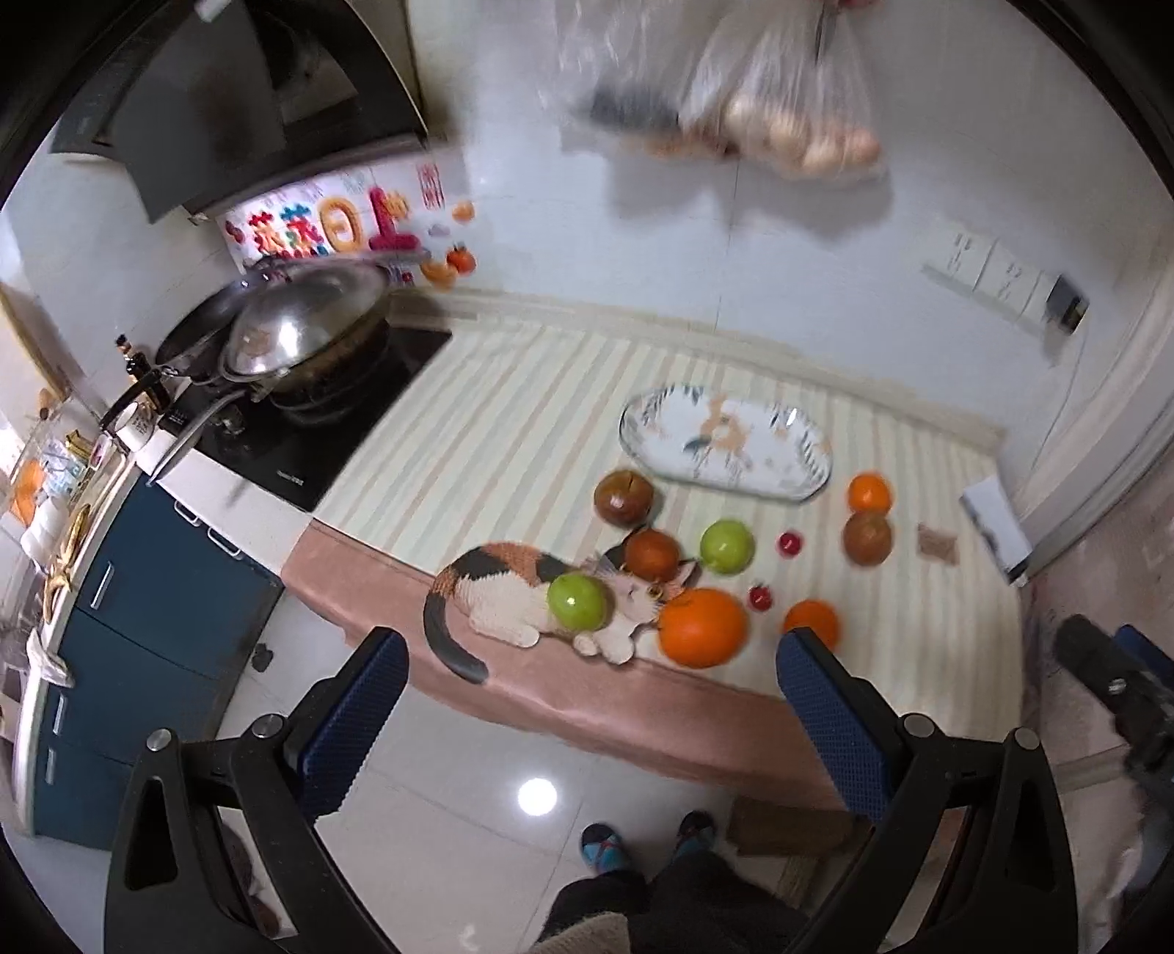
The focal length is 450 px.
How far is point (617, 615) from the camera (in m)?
0.449
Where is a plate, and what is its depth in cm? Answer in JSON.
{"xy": [687, 432], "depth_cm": 58.9}
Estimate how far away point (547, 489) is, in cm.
56.7
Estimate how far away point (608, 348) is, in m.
0.706
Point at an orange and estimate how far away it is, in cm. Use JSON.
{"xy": [703, 624], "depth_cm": 38.4}
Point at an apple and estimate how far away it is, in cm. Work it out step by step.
Pixel: (727, 544)
Edge pixels: (727, 519), (727, 574)
Size in pixels = 574 − 519 = 55 px
Real size ≈ 5.9 cm
Depth = focal length × real size ÷ size in pixels = 450 × 5.9 ÷ 55 = 48.3 cm
